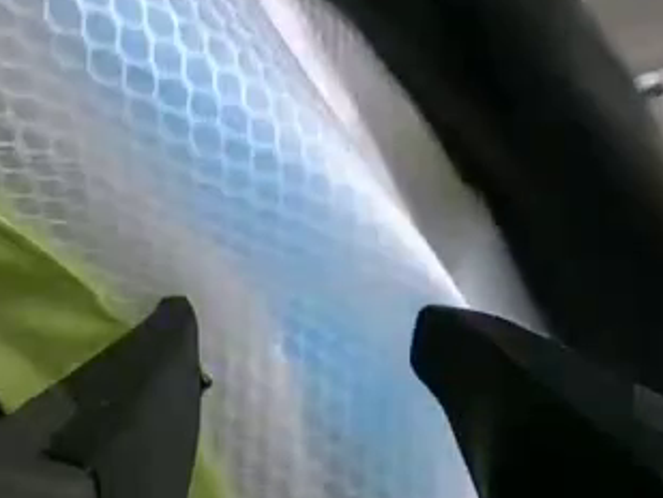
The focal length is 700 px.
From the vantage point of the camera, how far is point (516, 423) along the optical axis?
3.37 inches

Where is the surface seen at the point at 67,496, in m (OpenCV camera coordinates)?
(-0.019, 0.018, 0.050)

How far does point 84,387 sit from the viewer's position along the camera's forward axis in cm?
7.1

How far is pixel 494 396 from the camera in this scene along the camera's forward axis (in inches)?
3.57

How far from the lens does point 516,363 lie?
0.278 ft

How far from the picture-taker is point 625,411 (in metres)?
0.073

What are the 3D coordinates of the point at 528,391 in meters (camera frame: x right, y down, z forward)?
(0.022, 0.016, 0.082)

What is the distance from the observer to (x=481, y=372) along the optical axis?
0.094 m

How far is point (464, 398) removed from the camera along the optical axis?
10.0cm

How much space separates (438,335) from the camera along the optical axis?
0.109 meters

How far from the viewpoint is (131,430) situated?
0.065 metres
